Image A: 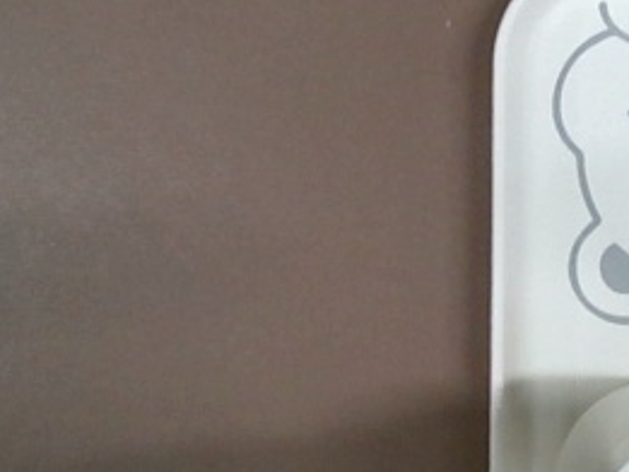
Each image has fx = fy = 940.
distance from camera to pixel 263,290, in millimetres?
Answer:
268
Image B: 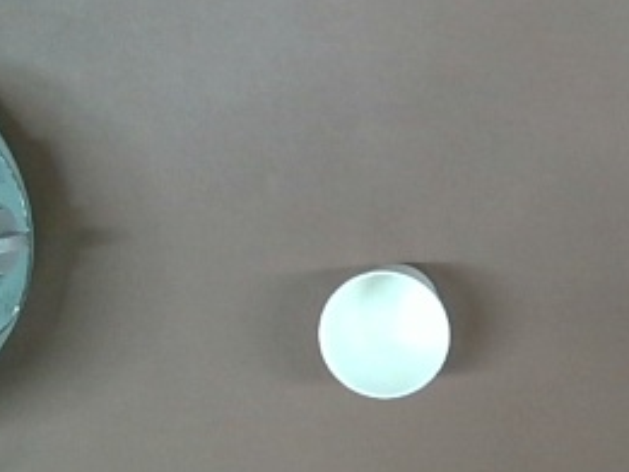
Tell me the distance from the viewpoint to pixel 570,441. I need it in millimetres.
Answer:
629
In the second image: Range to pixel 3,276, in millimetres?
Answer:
593
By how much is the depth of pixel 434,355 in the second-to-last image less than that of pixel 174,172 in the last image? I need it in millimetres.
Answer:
384
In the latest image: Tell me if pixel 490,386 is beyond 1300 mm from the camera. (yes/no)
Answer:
no
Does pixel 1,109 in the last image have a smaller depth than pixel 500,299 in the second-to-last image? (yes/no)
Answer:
no
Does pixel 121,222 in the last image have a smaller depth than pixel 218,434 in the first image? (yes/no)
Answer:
no
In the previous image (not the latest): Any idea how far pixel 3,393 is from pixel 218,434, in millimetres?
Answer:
59
